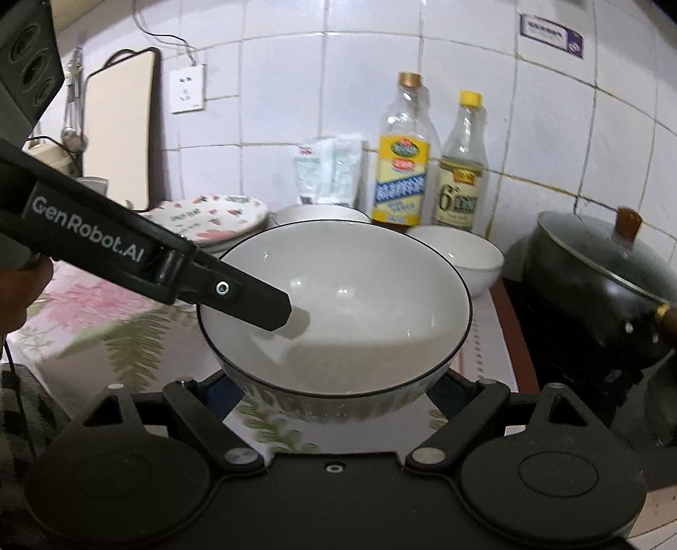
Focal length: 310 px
How distant is the surface at <550, 198> from the surface at <272, 116>?
Answer:
about 19.5 in
Taking 12 in as the threshold, is the surface at <423, 260> beyond it from the camera? True or false?
Answer:
false
In terms of depth, which comes first from the camera: the surface at <136, 434> or the surface at <272, 116>?
Answer:
the surface at <136, 434>
